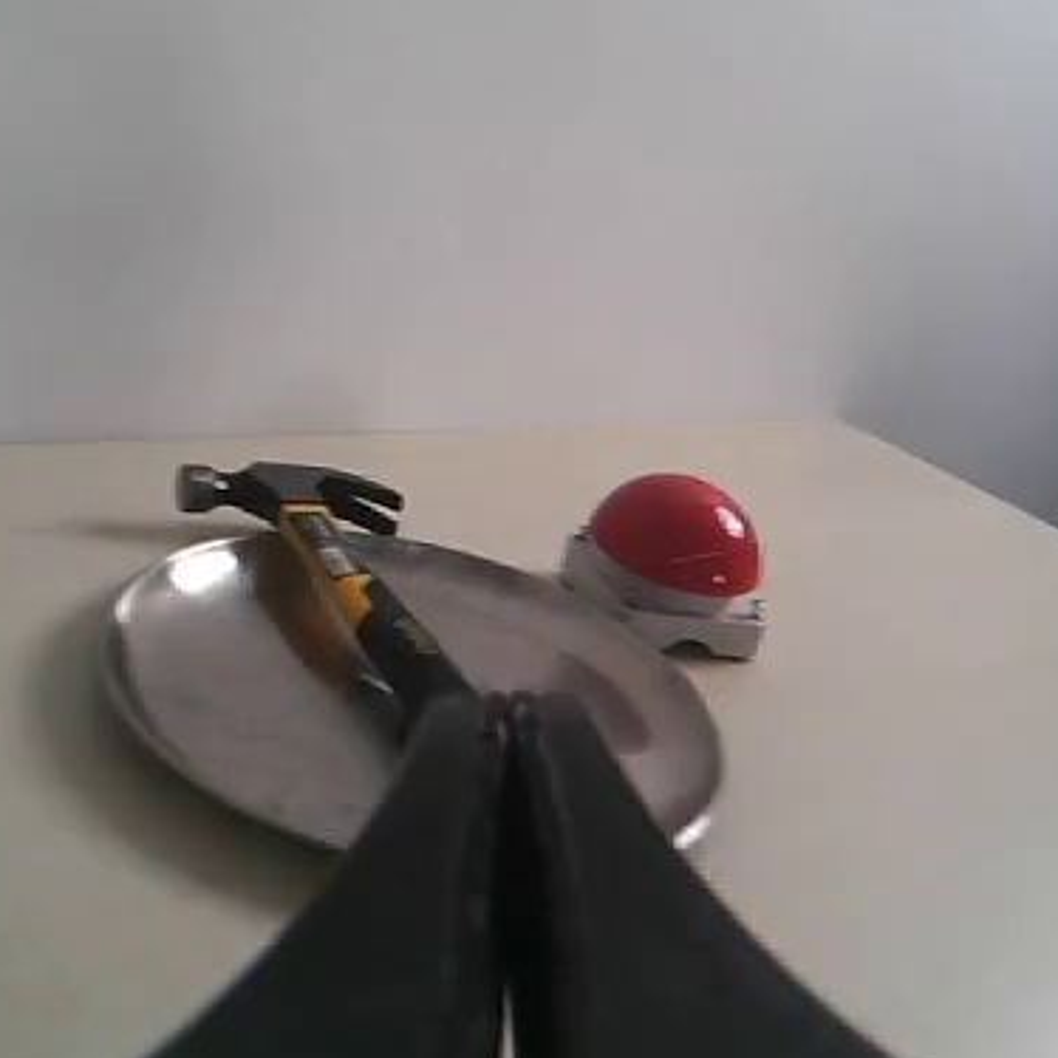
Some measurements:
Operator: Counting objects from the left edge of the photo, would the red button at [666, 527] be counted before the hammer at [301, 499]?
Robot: no
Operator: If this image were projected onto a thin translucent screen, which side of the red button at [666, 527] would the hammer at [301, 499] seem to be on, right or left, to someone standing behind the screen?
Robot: right
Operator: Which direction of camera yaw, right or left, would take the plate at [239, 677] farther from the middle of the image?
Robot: right
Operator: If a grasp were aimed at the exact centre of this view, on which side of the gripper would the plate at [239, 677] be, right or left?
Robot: left
